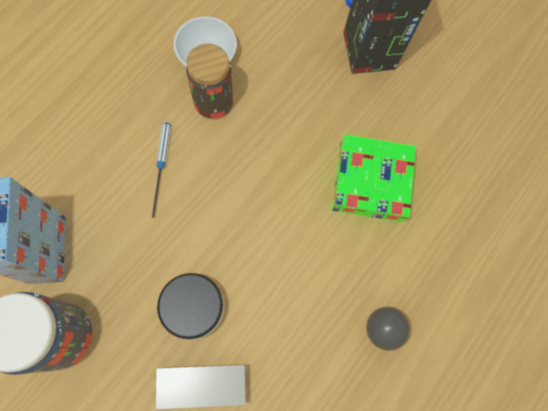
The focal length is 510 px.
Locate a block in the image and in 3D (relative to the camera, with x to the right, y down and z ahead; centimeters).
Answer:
[200, 386], at (-9.1, 22.5, 63.7)

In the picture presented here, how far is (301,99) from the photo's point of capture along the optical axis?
0.786 m

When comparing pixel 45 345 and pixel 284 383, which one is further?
pixel 284 383

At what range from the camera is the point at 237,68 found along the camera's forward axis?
0.795 metres

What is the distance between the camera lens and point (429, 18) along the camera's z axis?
0.837 meters

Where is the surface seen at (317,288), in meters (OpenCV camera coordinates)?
(0.060, 0.115, 0.708)

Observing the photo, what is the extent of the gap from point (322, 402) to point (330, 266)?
179 mm

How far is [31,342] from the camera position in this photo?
53.9 cm

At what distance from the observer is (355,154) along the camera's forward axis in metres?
0.726

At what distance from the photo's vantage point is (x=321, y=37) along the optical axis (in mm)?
817

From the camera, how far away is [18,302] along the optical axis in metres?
0.550

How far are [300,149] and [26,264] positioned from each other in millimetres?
396

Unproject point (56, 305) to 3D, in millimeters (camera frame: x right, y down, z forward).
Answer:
(-245, 112, 580)

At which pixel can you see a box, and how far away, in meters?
(25, 235), 0.582 meters

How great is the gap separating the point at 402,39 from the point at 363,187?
219 millimetres

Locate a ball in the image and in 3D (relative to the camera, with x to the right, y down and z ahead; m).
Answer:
(388,328), at (0.144, 0.155, 0.642)

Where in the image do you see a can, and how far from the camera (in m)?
(190,306), 0.659 m

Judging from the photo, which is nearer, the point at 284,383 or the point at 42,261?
the point at 42,261

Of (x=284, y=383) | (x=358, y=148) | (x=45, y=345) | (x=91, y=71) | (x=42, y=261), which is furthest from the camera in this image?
(x=91, y=71)

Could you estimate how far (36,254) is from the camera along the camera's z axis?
2.002 ft

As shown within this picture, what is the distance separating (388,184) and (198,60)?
1.010 ft
